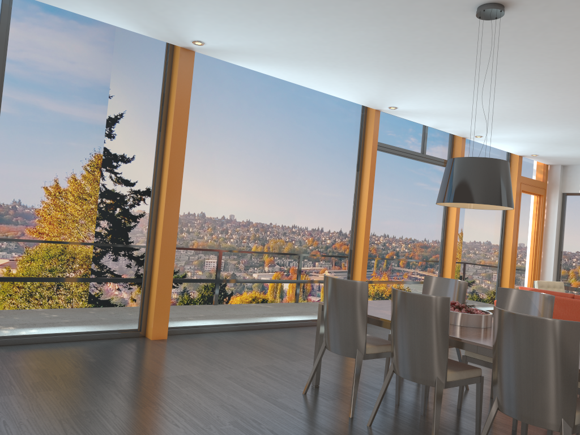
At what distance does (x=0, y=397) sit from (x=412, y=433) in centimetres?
279

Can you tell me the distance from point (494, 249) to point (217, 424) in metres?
7.96

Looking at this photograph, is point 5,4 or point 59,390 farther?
point 5,4

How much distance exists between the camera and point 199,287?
19.2ft

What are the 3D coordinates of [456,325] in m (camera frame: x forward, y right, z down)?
(3.66, 1.22, 0.82)

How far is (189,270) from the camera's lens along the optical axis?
227 inches

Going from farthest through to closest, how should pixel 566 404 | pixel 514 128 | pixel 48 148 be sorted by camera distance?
pixel 514 128, pixel 48 148, pixel 566 404

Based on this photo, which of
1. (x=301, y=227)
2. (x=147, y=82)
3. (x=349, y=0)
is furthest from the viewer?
(x=301, y=227)

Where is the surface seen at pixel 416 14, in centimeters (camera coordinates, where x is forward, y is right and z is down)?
(412, 103, -163)

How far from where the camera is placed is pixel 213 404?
3597 millimetres

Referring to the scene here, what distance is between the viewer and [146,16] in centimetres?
467

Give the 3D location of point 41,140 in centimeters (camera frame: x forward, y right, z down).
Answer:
(477, -236, -69)

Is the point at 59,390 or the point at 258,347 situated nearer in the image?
the point at 59,390

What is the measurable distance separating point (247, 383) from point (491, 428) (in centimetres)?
189

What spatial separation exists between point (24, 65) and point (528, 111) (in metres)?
5.99

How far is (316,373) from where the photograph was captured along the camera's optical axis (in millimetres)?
4203

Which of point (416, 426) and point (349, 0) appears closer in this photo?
point (416, 426)

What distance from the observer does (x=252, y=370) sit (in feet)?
14.9

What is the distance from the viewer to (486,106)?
6646mm

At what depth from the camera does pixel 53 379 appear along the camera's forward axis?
3.83m

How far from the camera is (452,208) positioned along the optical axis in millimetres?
8695

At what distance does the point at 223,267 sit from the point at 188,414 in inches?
109

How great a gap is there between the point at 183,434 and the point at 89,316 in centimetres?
249
